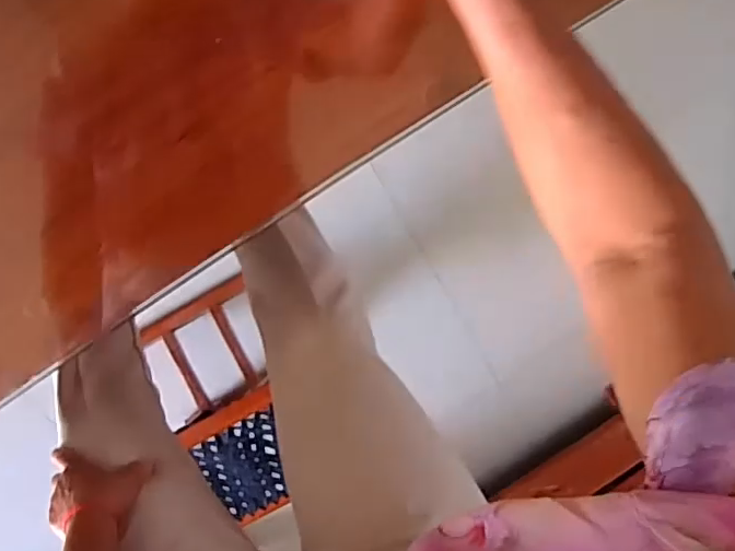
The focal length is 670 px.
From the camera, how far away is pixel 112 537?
530mm

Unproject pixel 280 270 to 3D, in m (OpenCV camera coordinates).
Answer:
(-0.100, -0.005, 0.768)

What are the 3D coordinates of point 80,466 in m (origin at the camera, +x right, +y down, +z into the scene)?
(-0.275, 0.190, 0.586)

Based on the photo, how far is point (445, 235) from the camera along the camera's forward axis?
1265 millimetres

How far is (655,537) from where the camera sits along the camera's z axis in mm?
208

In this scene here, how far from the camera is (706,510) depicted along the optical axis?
8.10 inches

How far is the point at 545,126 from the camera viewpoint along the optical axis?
351 millimetres

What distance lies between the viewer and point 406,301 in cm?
131.4

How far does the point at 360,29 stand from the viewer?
0.621 metres

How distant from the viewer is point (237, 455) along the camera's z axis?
1030 millimetres

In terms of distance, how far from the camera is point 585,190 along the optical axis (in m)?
0.342
